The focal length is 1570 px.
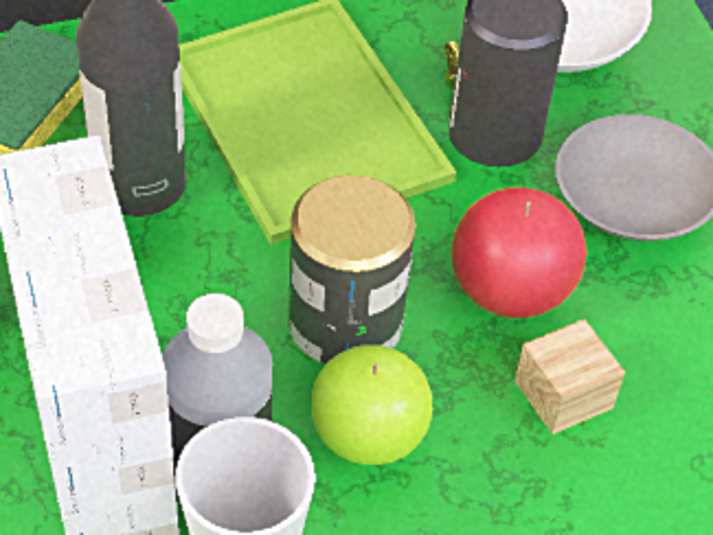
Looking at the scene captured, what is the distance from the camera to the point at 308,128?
113.2 cm

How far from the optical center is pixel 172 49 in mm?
978

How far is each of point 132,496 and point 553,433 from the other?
284mm

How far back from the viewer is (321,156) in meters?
1.116

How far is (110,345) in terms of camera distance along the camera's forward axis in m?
0.759

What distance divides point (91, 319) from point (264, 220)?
0.314 metres

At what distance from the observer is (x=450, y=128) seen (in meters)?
1.122

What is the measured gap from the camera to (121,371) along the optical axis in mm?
750

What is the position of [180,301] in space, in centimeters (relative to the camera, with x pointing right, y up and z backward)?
(-11.6, -2.3, -103.6)

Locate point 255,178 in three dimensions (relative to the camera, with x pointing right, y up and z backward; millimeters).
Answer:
(-70, 62, -1100)

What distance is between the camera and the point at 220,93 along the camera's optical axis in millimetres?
1149

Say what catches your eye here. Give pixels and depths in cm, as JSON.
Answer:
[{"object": "tray", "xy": [306, 110], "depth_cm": 114.2}, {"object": "bowl", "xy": [639, 178], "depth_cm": 111.5}]

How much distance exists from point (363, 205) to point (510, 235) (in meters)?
0.099

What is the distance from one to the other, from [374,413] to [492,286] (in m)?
0.128

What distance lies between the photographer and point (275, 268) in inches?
41.60
